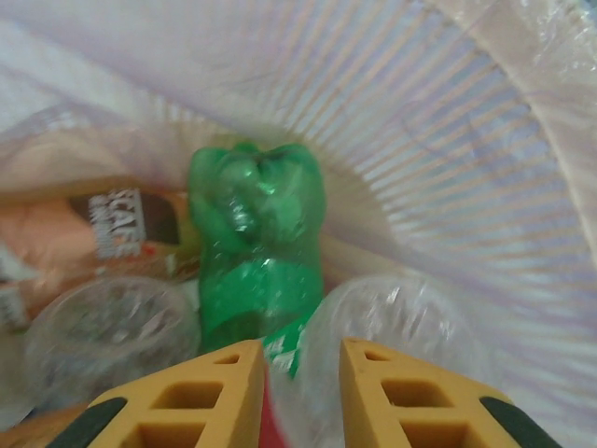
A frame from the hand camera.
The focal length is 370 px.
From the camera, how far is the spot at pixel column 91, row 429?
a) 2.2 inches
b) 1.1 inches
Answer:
a
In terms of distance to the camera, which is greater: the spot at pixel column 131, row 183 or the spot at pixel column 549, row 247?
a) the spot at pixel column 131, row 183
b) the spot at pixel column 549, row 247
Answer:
a
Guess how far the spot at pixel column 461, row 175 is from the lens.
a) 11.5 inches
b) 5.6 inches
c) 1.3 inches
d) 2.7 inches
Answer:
b
